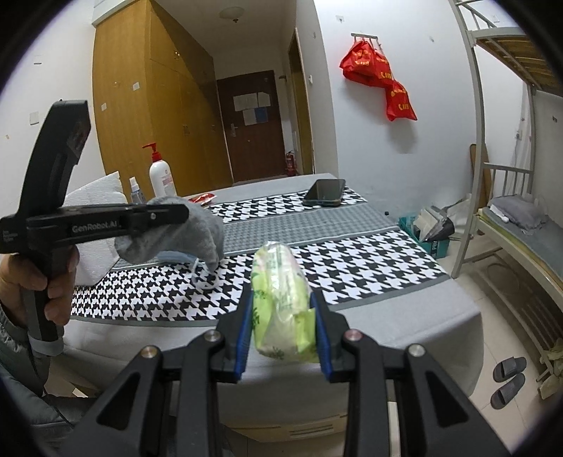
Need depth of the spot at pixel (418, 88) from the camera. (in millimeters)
Around 1046 mm.
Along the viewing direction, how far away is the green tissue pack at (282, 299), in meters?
Around 0.107 m.
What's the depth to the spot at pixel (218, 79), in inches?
Around 117.2 in.
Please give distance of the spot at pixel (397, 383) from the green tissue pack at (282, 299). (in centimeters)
Around 6.9 cm.
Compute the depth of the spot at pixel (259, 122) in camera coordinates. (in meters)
Around 3.455 m.
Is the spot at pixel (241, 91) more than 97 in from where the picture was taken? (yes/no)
Yes.
